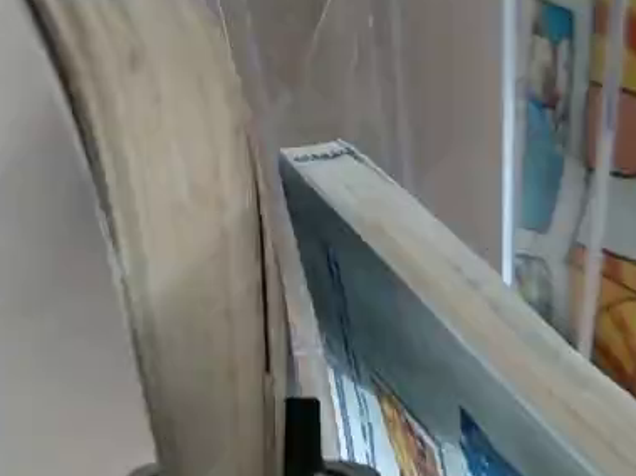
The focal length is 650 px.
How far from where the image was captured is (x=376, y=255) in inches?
6.39

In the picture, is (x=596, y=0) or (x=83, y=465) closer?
(x=596, y=0)

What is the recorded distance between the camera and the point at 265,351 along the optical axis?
0.10 metres

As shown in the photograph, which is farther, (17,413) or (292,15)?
(17,413)

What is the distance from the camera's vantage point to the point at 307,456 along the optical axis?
0.406 ft

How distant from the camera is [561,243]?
13.1cm

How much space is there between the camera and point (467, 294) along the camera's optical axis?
5.64 inches

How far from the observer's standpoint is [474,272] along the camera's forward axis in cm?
14.8

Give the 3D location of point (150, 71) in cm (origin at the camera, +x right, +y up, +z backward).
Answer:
(-2.3, 2.3, -8.7)

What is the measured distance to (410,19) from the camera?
0.914 feet

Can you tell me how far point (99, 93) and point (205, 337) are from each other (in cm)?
3.6

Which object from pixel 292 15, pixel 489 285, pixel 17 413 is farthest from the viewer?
pixel 17 413

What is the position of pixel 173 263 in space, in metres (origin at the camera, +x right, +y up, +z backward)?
(-0.019, -0.003, -0.088)

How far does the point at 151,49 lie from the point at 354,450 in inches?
8.20

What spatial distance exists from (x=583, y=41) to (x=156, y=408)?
0.291 ft

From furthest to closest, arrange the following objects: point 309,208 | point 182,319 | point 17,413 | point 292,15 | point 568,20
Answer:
point 17,413
point 292,15
point 309,208
point 568,20
point 182,319

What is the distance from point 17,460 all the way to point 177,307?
1.217ft

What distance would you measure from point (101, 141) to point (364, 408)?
6.53 inches

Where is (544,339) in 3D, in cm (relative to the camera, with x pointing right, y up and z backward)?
(4.4, -1.9, -12.8)

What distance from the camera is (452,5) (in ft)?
0.91

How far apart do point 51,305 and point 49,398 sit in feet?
0.22

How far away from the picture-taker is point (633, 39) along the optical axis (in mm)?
97

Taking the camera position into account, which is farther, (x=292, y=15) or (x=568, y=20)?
(x=292, y=15)
